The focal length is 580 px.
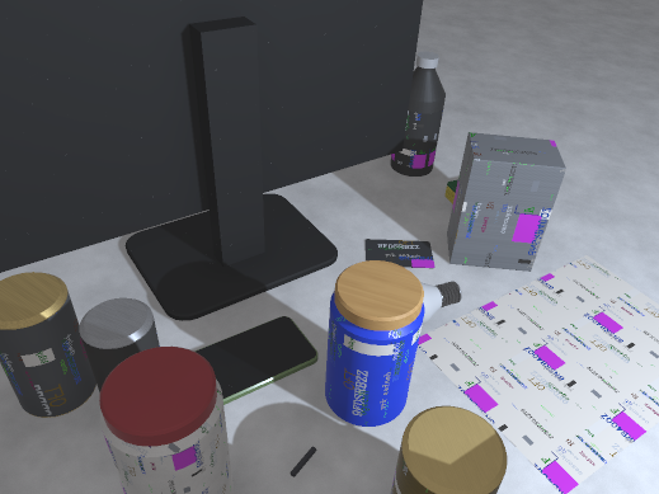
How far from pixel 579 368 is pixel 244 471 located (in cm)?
35.8

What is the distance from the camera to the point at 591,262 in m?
0.74

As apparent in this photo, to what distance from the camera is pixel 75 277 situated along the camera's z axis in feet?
2.24

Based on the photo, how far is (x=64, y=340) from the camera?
0.49m

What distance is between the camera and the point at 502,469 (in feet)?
1.27

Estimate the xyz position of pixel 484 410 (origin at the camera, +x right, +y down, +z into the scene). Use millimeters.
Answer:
(150, 159, 555)

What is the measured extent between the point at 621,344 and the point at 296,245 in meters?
0.39

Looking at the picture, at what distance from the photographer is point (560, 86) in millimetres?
1199

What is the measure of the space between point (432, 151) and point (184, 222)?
1.234 ft

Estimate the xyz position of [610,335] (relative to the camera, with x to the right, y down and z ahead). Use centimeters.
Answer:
(31.6, 10.0, 64.1)

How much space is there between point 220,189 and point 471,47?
0.94 m

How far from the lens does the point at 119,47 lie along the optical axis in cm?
52.0

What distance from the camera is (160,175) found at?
24.02 inches

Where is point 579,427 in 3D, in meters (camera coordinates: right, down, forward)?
(0.240, 0.173, 0.544)

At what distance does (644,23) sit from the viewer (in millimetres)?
1585

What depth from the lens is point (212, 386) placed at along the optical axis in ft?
1.25
